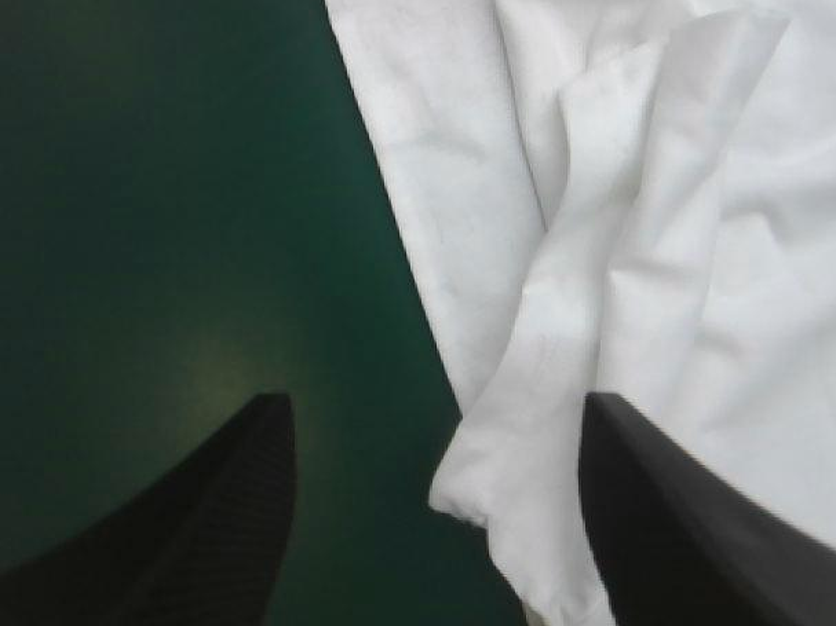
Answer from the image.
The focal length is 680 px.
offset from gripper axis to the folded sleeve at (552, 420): Right 0.041m; down 0.066m.
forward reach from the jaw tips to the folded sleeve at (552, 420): 0.104m.
